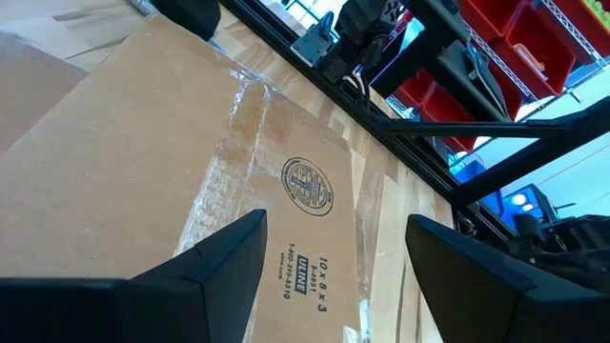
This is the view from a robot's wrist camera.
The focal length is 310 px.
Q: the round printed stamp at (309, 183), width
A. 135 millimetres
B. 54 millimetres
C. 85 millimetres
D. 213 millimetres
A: B. 54 millimetres
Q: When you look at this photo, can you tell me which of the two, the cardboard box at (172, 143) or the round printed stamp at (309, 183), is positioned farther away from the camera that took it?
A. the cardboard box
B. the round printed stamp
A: B. the round printed stamp
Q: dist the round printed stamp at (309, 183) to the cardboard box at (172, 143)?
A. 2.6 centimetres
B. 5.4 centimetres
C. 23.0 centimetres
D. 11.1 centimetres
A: D. 11.1 centimetres
